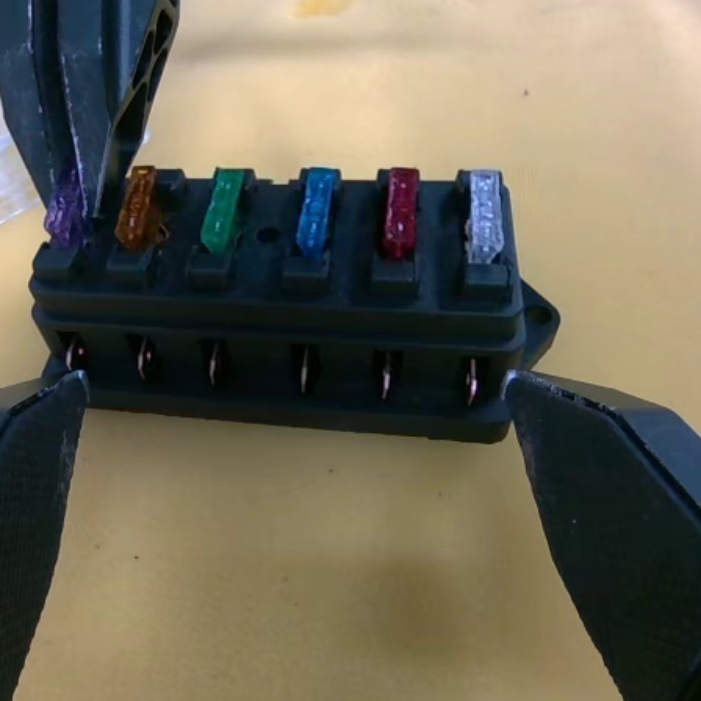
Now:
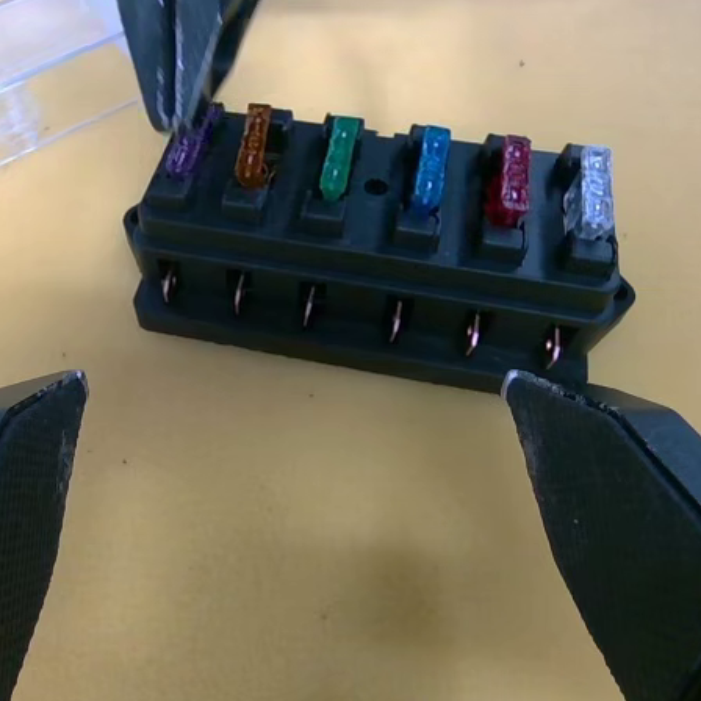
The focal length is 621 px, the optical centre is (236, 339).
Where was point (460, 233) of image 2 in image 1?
[354, 273]
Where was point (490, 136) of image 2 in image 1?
[380, 172]
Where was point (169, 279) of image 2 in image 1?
[73, 351]
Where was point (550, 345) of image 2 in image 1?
[468, 378]
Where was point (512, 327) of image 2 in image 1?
[425, 364]
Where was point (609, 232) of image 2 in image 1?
[503, 254]
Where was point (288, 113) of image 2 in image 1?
[178, 172]
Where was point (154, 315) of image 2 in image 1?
hidden
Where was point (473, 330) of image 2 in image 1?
[385, 372]
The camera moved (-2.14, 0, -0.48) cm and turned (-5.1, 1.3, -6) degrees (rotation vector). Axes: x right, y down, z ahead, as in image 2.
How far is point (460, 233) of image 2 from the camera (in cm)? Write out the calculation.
In image 1: (354, 273)
Lens distortion: small
Corrected for the turn = (354, 273) rotated by (5.1, -1.3, 6) degrees = (350, 229)
Shift in x = 350 − 460 = -110 px
Pixels from centre = 350 − 236 = 114 px
Depth = (focal length × move right − pixels from centre × move ahead) ÷ shift = (621 × (-2.14) − 114 × (-0.48)) ÷ (-110) = (-1328.94 − (-54.72)) ÷ (-110) = -1274.22 ÷ (-110) = 11.6 cm
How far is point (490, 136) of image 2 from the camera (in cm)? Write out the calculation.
In image 1: (380, 172)
Lens distortion: small
Corrected for the turn = (380, 172) rotated by (5.1, -1.3, 6) degrees = (389, 128)
Shift in x = 389 − 490 = -101 px
Pixels from centre = 389 − 236 = 153 px
Depth = (focal length × move right − pixels from centre × move ahead) ÷ shift = (621 × (-2.14) − 153 × (-0.48)) ÷ (-101) = (-1328.94 − (-73.44)) ÷ (-101) = -1255.5 ÷ (-101) = 12.4 cm
